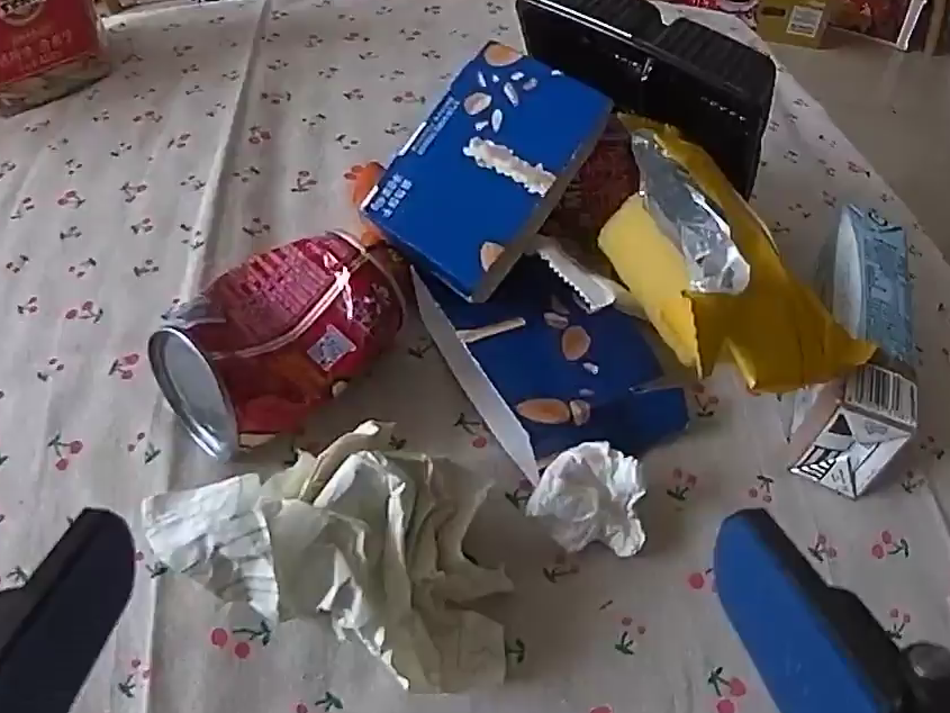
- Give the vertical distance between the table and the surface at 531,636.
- 0.0 centimetres.
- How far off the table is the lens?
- 21.5 centimetres.
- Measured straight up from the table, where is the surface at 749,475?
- 0.0 centimetres.
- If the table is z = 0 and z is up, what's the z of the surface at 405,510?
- 3.8 centimetres.
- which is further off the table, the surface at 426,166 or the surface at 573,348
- The surface at 426,166.
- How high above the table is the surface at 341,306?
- 3.1 centimetres.
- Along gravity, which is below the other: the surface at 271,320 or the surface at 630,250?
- The surface at 271,320.
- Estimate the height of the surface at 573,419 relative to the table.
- 1.8 centimetres.
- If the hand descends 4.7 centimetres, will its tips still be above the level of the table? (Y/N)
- Y.
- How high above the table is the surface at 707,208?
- 8.2 centimetres.
